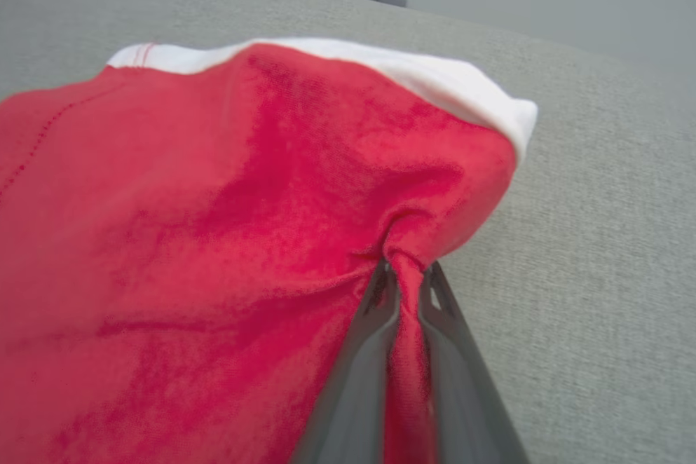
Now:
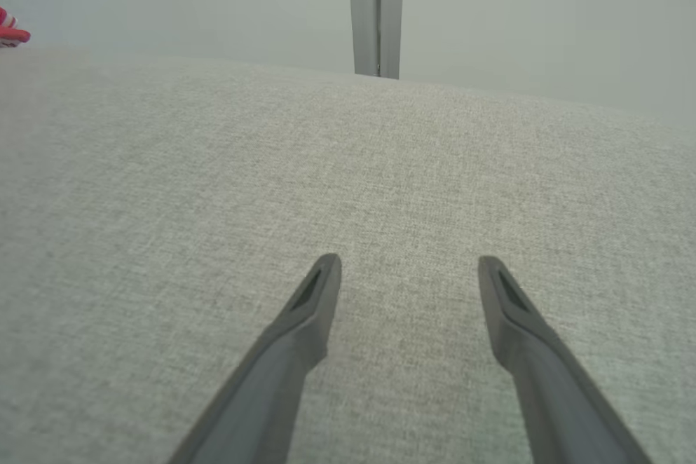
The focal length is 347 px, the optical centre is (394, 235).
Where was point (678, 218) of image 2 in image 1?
[618, 243]
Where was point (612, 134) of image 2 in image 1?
[589, 121]
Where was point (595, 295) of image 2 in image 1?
[504, 333]
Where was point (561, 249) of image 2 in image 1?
[488, 278]
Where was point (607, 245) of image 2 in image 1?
[533, 275]
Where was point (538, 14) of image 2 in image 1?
out of view
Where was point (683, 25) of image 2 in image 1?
out of view
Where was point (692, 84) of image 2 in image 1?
out of view
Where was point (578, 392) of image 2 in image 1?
on the gripper
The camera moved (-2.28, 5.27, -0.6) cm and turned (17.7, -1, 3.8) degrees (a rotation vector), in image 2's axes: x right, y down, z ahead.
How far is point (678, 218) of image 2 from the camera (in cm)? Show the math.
Match in image 1: (618, 243)
Lens distortion: too large to triangulate
Depth ≈ 15.6 cm
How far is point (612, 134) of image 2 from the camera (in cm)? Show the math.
Match in image 1: (589, 121)
Lens distortion: small
Corrected for the turn = (589, 121) rotated by (-17.7, 1, -3.8) degrees = (582, 219)
Shift in y = 219 - 134 = 85 px
Pixels from centre = 219 - 235 = -16 px
Depth = (focal length × move down - pixels from centre × move ahead) / shift = (347 × 5.27 - (-16) × (-0.6)) / 85 = (1828.69 - 9.6) / 85 = 1819.09 / 85 = 21.4 cm
